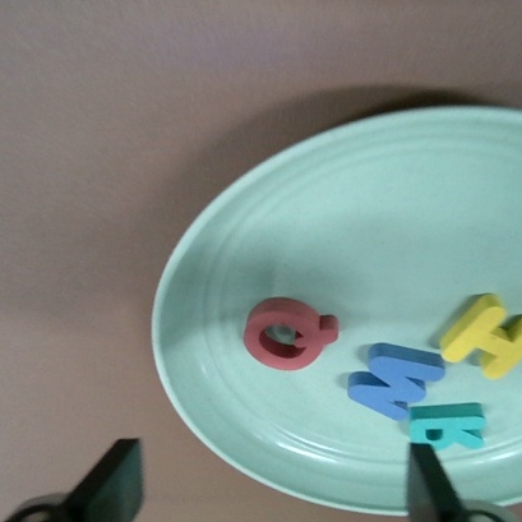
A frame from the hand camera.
Measured sideways from the fingers, the position of the mint green plate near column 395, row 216 is 4.1 centimeters to the right.
The along-axis distance from the fingertips to the mint green plate works out to 1.6 centimeters.
On the wrist cam picture, the mint green plate is away from where the fingers aim, vertically, by 8.5 centimeters up.
